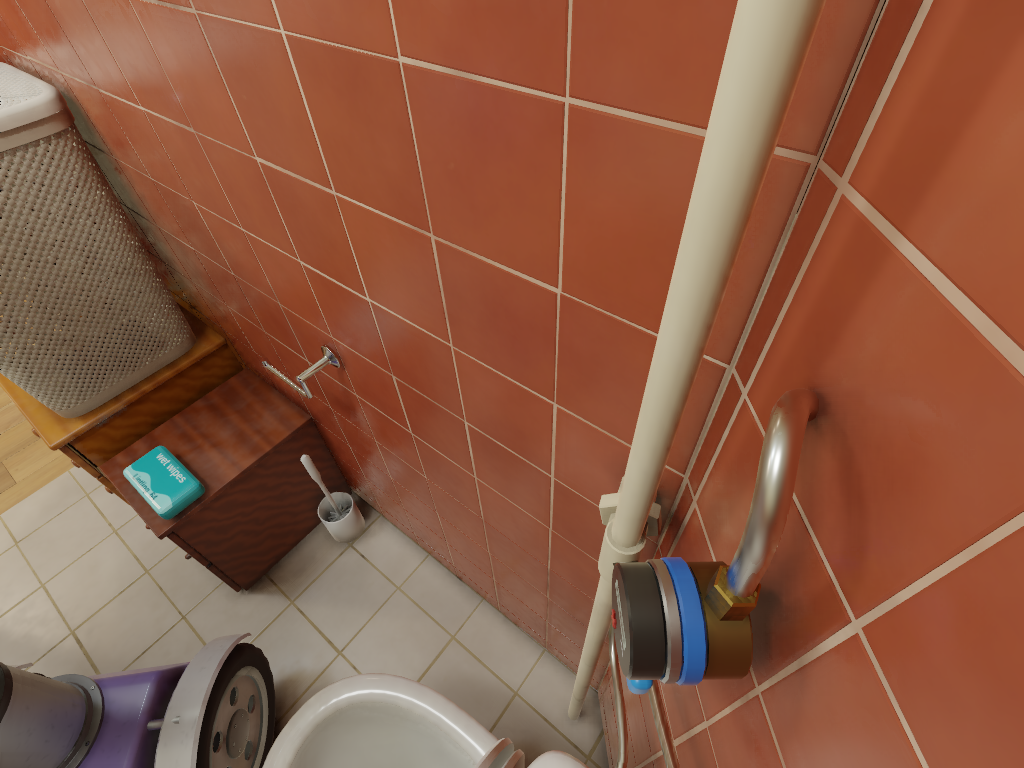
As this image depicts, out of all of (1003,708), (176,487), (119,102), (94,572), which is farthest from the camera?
(94,572)

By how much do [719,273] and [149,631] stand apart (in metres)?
1.702

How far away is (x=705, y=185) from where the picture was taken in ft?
0.692

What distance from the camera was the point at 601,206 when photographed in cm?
35.3

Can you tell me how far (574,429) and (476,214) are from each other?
0.816 ft

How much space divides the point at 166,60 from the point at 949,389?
82.9 cm

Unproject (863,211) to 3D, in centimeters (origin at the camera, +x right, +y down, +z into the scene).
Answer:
(15.7, -7.7, 22.7)

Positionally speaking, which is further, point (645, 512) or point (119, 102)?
point (119, 102)

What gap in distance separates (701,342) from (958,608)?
149 millimetres

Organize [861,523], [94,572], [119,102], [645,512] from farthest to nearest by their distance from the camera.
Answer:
[94,572], [119,102], [645,512], [861,523]

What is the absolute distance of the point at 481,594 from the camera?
1.367 m

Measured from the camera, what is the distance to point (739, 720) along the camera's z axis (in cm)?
40.1

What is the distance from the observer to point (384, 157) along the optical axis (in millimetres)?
470

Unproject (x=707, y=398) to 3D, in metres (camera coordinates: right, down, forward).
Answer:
(0.155, 0.011, 0.402)

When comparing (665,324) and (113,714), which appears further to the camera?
(113,714)

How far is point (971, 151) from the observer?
0.568 ft

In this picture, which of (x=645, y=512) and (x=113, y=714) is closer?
(x=645, y=512)

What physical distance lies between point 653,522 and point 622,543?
2.13 inches

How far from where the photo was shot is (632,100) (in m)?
0.294

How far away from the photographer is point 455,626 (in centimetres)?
133.3

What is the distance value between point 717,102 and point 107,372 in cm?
144.4

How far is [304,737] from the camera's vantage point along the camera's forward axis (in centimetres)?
85.3

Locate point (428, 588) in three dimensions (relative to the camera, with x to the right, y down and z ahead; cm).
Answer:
(-23.1, 56.5, 140.1)
